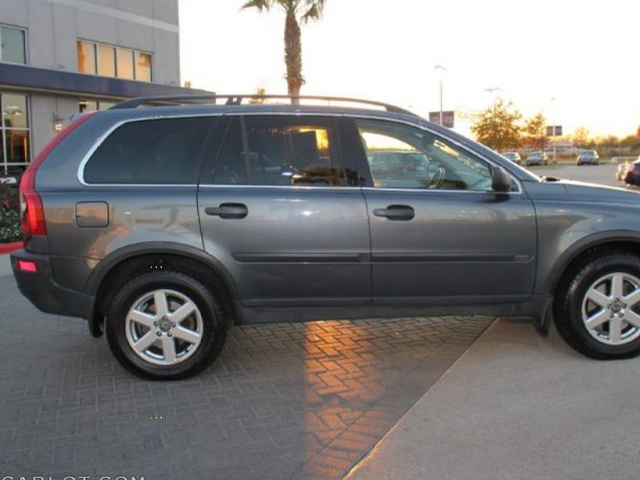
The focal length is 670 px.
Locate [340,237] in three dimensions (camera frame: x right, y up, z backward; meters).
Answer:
(0.14, 0.02, -4.50)

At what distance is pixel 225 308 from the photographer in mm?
4622

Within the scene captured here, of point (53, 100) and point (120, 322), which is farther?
point (53, 100)

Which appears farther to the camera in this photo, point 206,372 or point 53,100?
point 53,100

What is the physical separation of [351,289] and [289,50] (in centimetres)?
1878

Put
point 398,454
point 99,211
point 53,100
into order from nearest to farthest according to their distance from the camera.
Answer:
point 398,454
point 99,211
point 53,100

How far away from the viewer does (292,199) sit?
4.48m

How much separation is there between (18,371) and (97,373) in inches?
24.2

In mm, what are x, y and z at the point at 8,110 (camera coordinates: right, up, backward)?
(-11763, 4894, -25663)

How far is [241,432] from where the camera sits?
382 cm

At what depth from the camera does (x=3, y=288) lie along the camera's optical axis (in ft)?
26.2

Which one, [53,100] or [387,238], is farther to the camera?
[53,100]

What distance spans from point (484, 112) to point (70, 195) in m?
48.5

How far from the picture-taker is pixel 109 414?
13.6ft

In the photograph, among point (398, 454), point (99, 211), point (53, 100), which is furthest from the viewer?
point (53, 100)

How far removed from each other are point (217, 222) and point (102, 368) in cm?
150

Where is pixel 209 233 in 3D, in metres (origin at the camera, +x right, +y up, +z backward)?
(-0.73, 0.04, -4.45)

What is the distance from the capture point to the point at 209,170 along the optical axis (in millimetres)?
4554

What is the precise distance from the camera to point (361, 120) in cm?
470

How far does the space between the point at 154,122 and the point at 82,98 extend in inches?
1027

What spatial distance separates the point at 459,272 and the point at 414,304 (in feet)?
1.26

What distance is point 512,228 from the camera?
456 centimetres

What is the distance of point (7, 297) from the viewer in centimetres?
750
